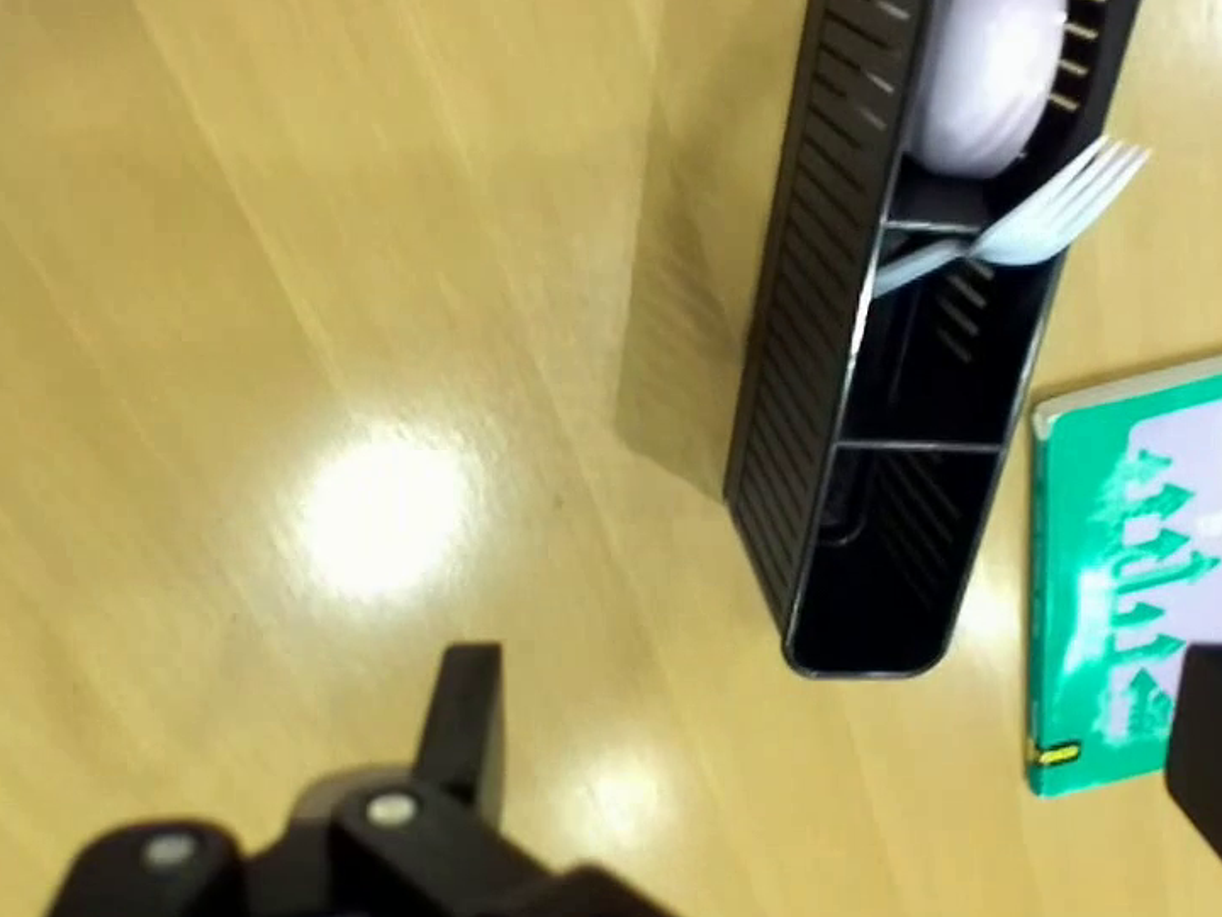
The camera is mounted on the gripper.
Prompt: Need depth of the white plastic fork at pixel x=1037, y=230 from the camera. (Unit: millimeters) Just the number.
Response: 361

